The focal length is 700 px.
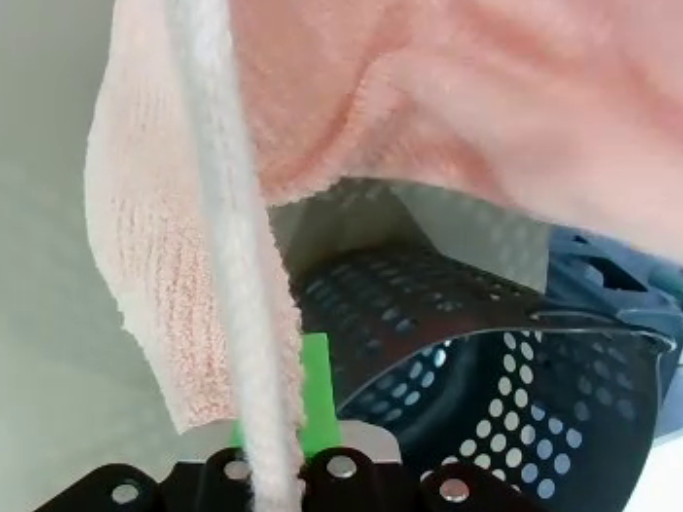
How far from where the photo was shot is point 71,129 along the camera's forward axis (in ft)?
1.406

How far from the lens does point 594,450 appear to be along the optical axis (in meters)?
0.457

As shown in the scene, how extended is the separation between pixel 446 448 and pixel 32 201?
1.240 ft

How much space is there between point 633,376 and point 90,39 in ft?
1.315

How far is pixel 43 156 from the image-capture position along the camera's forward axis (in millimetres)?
428

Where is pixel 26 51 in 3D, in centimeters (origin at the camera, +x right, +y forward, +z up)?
(-19.9, 40.3, 12.9)

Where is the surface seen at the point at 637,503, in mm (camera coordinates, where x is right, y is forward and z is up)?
(351, 750, -292)

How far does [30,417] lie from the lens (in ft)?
1.575

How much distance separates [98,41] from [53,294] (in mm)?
176

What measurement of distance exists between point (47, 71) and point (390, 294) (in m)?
0.256

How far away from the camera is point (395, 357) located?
33.6 centimetres

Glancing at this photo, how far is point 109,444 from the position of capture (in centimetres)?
50.6

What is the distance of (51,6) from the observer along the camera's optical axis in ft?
1.311

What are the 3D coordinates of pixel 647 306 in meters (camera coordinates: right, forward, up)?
(0.617, 1.335, -0.109)

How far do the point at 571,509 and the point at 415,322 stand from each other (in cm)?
22.2

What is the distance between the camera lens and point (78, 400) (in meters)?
0.488

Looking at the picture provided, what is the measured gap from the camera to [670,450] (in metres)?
0.738
